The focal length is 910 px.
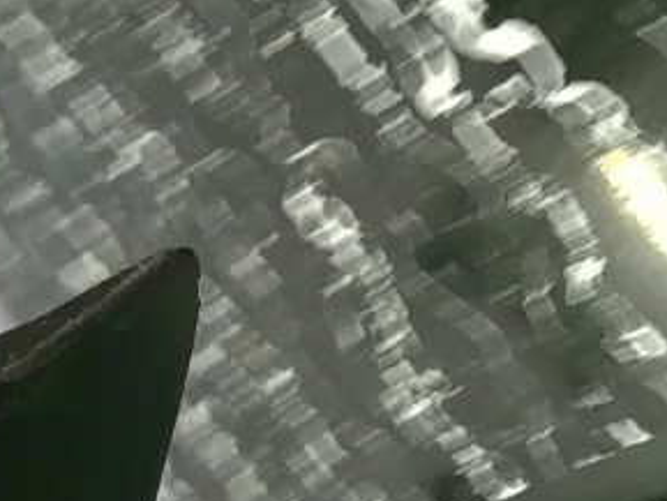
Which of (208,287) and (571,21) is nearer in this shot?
(571,21)

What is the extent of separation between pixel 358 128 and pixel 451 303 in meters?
0.098

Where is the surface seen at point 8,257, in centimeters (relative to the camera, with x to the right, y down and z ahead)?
(-28.0, 0.4, 83.6)

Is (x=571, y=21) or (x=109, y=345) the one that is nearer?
(x=109, y=345)

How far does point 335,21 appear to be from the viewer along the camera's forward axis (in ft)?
1.346

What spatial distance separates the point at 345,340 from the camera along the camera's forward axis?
53.4cm

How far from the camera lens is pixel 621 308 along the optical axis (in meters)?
0.376

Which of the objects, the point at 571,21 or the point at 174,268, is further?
the point at 571,21

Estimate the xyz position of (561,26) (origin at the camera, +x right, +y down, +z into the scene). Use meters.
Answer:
(0.086, -0.084, 0.327)

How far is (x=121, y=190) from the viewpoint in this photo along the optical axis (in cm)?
63.2

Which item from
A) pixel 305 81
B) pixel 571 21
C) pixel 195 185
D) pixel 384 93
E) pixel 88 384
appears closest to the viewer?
pixel 88 384

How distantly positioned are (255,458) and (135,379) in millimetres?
576

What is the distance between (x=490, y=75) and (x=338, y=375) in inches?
9.82

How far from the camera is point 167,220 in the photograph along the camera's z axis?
0.609m

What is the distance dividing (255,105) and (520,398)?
8.04 inches

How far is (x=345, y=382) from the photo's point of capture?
0.555 m

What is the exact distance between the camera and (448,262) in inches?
17.24

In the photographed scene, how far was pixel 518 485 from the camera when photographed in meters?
0.490

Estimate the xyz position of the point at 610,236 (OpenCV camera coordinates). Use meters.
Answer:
(0.113, -0.005, 0.361)

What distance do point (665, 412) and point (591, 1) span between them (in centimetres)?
18.6

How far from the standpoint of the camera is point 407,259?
0.459m

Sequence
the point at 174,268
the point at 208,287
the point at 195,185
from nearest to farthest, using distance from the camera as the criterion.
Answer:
1. the point at 174,268
2. the point at 195,185
3. the point at 208,287

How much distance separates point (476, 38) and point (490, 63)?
1.2 centimetres
